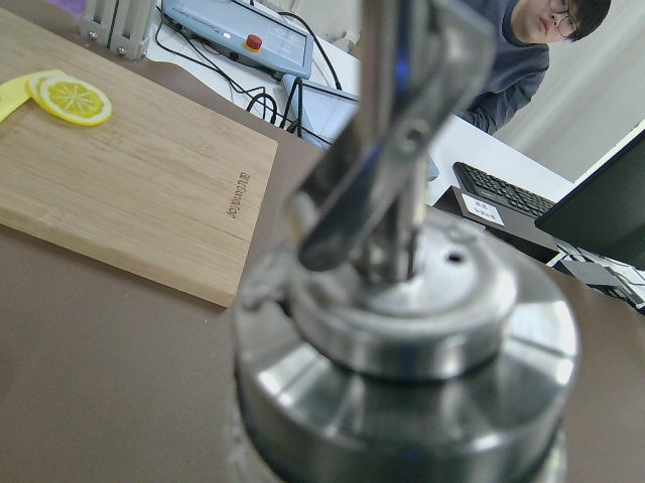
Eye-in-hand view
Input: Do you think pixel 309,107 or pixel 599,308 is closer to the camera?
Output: Pixel 599,308.
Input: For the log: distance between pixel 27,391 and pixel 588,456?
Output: 494 mm.
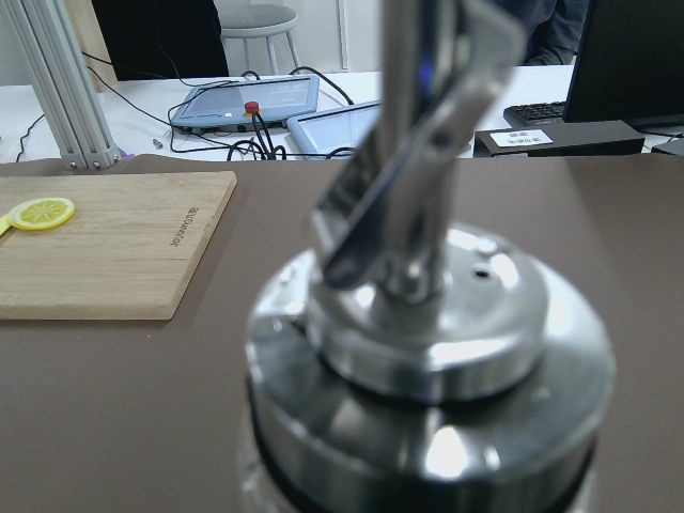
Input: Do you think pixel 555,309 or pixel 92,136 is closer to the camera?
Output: Pixel 555,309.
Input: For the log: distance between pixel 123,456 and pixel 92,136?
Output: 457 mm.
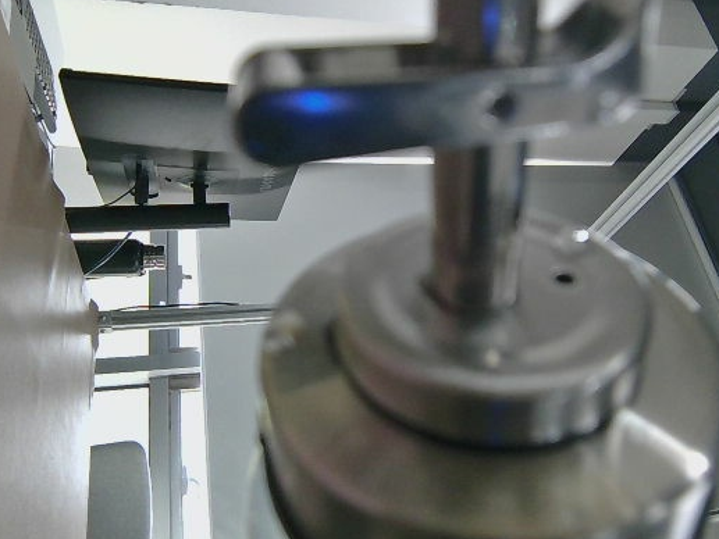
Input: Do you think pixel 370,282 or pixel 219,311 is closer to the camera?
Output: Pixel 370,282.
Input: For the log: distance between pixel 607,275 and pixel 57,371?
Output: 864 mm.
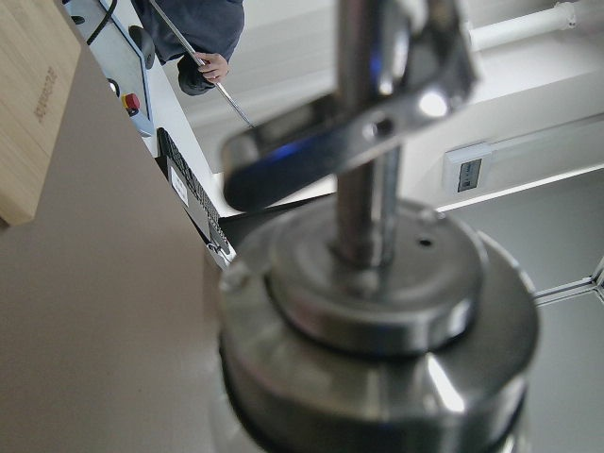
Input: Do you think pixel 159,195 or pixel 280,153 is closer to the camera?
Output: Pixel 280,153.
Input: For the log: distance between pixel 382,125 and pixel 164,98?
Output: 1178 mm.
